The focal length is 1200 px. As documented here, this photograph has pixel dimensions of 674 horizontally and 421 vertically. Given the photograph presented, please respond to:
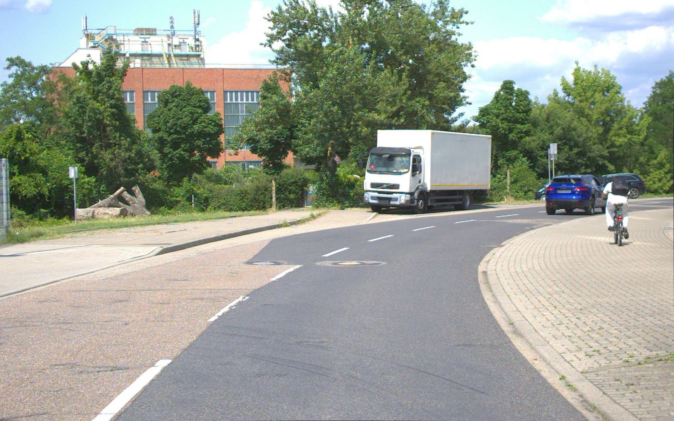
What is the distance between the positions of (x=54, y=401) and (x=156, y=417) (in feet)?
3.48

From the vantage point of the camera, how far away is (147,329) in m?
12.9

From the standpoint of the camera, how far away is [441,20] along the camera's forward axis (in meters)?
58.7

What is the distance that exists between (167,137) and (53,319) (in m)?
56.4

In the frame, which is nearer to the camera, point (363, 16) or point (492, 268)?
point (492, 268)

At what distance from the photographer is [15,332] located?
12846 millimetres

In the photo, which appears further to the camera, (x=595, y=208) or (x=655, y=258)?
(x=595, y=208)

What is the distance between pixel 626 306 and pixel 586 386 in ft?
18.2

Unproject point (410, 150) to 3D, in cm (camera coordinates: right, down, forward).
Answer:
(317, -232, 5017)

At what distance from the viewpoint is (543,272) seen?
20.9m

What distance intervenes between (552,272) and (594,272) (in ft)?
2.74

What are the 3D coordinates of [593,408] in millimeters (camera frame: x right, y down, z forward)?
(1873, 1459, 8723)

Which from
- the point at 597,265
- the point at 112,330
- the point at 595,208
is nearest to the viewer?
the point at 112,330

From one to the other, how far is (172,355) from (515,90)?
58.7 m

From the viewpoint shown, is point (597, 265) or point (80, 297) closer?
point (80, 297)

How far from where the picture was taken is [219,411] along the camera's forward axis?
8.23 metres

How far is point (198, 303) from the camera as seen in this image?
15.6 m

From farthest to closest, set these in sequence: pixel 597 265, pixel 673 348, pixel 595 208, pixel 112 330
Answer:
1. pixel 595 208
2. pixel 597 265
3. pixel 112 330
4. pixel 673 348

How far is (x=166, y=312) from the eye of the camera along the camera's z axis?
14.5 m

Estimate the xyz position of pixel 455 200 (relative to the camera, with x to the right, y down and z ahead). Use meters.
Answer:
(5.58, -0.25, 55.35)

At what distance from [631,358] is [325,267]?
38.7 ft

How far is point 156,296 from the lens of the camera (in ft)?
54.8

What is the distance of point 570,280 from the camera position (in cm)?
1883
